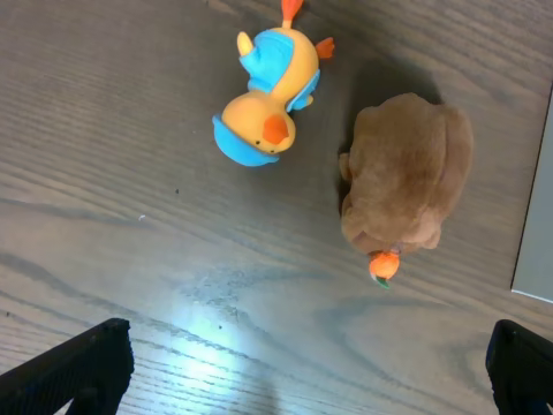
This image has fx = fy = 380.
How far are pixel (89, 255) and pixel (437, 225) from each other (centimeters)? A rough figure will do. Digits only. 25
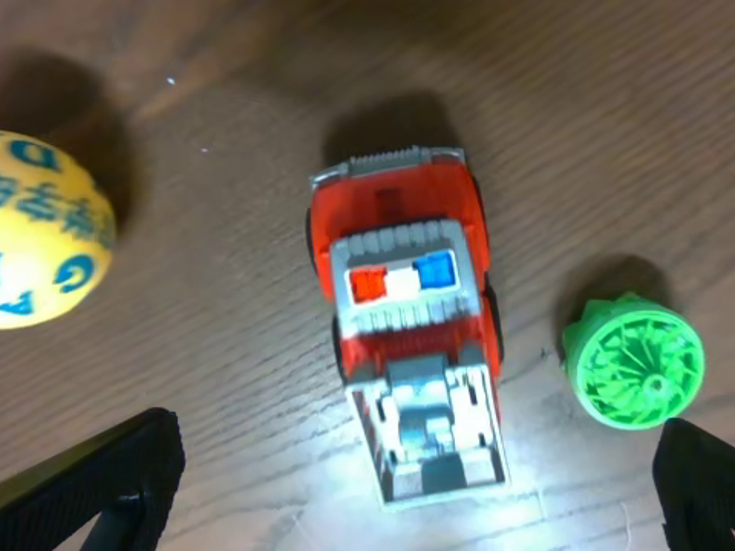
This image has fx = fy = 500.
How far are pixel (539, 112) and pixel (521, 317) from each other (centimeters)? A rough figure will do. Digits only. 8
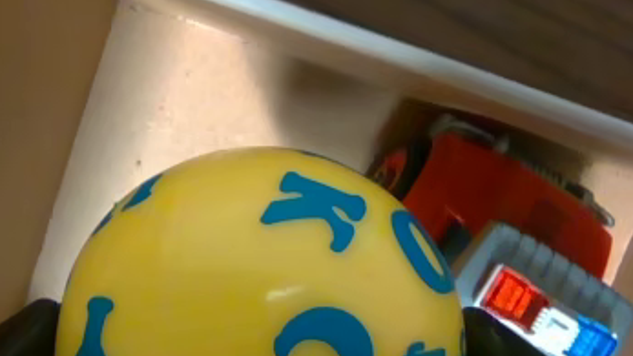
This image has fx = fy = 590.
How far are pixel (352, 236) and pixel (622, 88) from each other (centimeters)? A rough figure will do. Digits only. 16
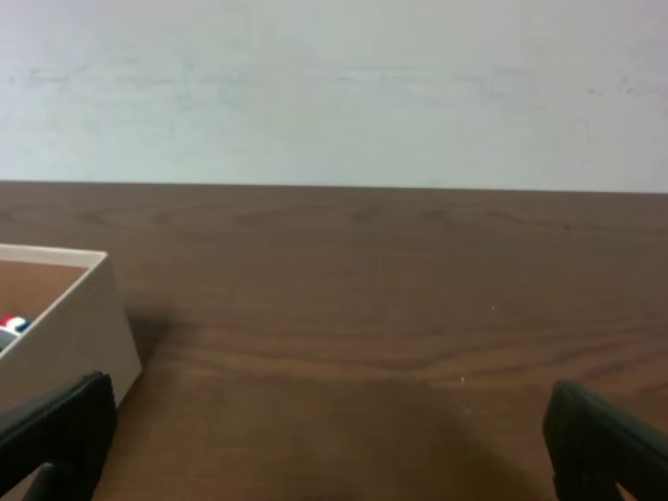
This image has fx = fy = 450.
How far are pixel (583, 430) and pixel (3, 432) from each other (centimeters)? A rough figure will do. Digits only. 10
